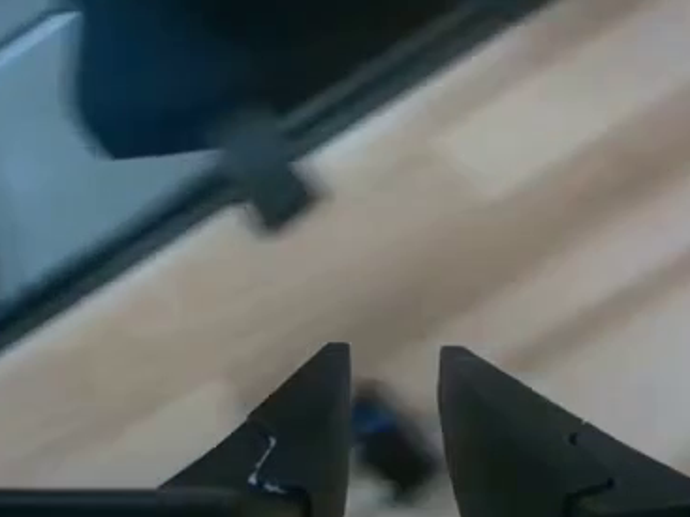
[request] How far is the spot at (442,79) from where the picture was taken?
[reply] ~0.218 metres
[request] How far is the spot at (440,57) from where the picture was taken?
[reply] ~0.222 metres
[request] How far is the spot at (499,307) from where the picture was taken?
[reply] ~0.182 metres
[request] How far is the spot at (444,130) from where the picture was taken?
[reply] ~0.210 metres
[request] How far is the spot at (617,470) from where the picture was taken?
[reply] ~0.063 metres
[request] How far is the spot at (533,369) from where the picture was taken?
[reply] ~0.172 metres
